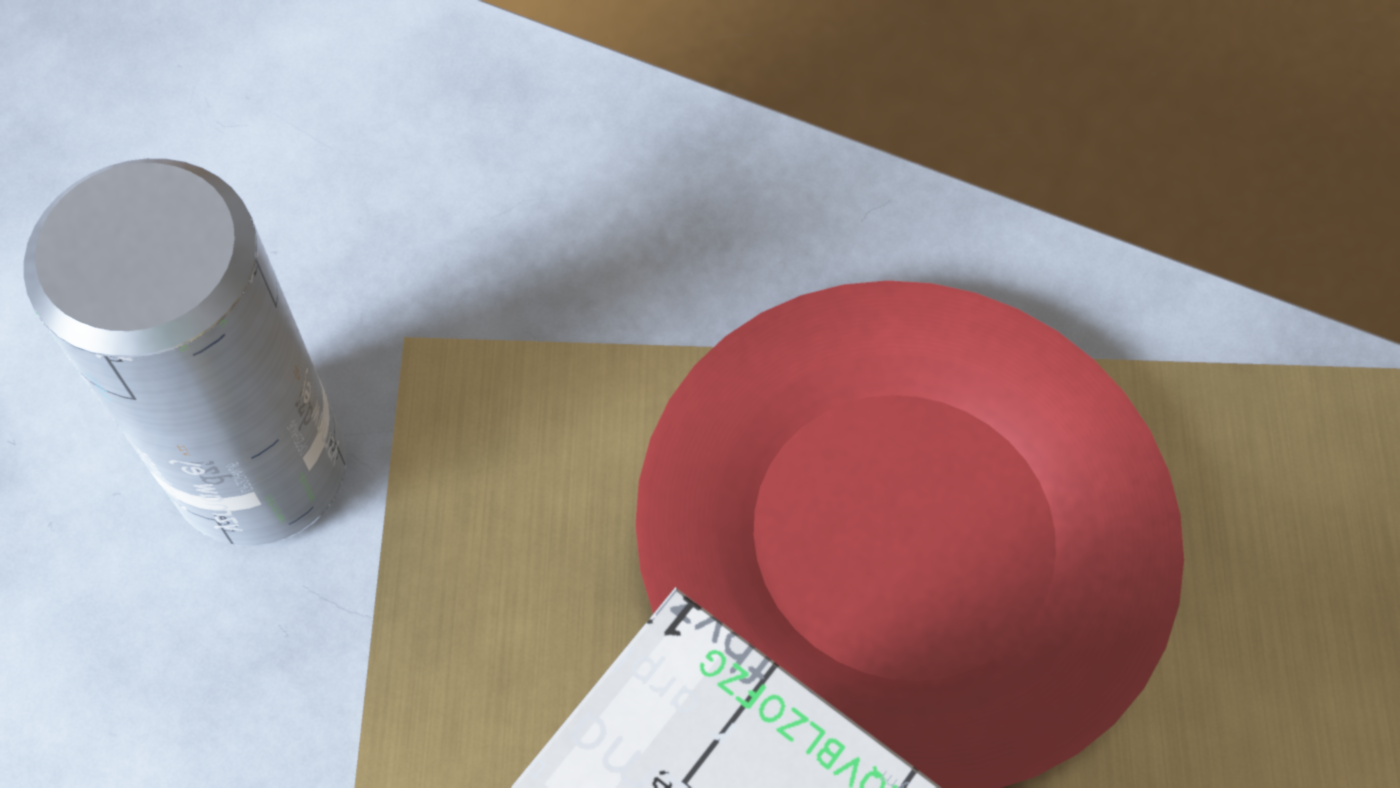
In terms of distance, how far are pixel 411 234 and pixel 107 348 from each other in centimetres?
17.6

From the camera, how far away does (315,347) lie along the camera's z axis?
507mm

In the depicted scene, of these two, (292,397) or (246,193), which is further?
(246,193)

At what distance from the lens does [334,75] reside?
55.2 centimetres

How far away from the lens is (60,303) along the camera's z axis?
36.0 centimetres

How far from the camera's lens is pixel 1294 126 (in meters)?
1.424

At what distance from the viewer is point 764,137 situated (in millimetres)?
547

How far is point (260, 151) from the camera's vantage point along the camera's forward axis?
1.763ft

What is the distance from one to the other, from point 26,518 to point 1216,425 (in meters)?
0.368

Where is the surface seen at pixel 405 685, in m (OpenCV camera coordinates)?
(-0.085, 0.084, 0.460)

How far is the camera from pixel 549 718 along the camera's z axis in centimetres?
45.8

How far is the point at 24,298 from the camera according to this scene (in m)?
0.511

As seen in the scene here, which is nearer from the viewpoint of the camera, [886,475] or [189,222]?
[189,222]

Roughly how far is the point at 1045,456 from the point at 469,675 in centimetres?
18.6

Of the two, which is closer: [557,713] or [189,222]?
[189,222]

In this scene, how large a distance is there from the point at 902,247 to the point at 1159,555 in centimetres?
13.2

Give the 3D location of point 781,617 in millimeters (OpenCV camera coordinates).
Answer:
(24, 66, 468)
